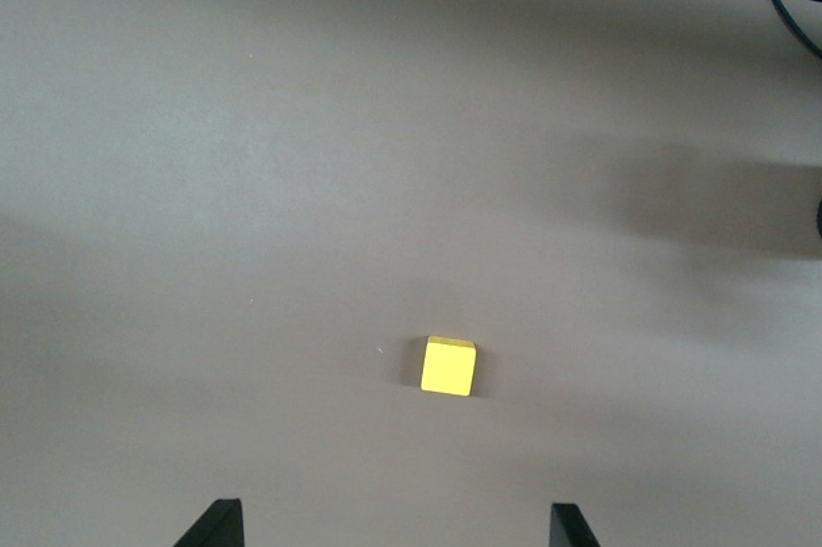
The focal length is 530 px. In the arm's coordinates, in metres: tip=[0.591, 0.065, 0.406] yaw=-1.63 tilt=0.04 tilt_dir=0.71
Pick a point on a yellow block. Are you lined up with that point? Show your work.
Yellow block: at (449, 361)
Where the gripper would land: (431, 354)
Gap right in the image ≈ 0.018 m
Gap up in the image ≈ -0.007 m
Image right, in the arm's axes = (cos(yaw), sin(yaw)) = (cos(-1.63), sin(-1.63)) = (-0.059, -0.998)
Image up, in the arm's axes = (-sin(yaw), cos(yaw)) = (0.998, -0.059)
Move = gap right × image right + gap up × image up = 0.018 × (-0.059, -0.998) + (-0.007) × (0.998, -0.059) = (-0.008, -0.018) m
Goal = tip + move = (0.591, 0.065) + (-0.008, -0.018) = (0.583, 0.047) m
Length of the move = √((-0.008)² + (-0.018)²) = 0.01970 m
Lined up (within 0.02 m)? 0.01970 < 0.02, so yes
